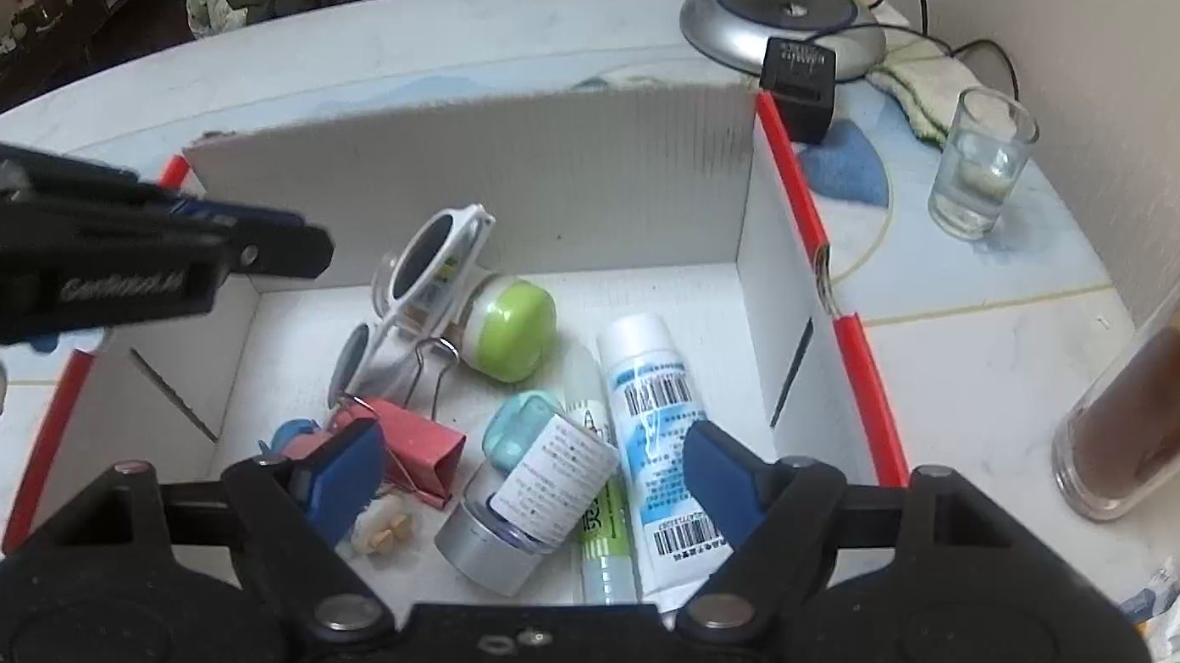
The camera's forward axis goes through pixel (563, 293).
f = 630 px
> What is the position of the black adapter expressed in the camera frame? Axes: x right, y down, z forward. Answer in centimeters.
(16.8, -12.7, 36.6)
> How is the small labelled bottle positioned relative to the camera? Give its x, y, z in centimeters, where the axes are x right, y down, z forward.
(0.2, 7.2, 21.0)
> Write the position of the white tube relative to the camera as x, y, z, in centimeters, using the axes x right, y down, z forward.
(4.5, 4.0, 25.2)
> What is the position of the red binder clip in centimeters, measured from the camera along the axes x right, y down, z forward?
(-4.9, 6.3, 24.6)
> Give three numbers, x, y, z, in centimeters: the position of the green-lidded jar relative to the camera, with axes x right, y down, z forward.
(-1.2, 1.8, 26.6)
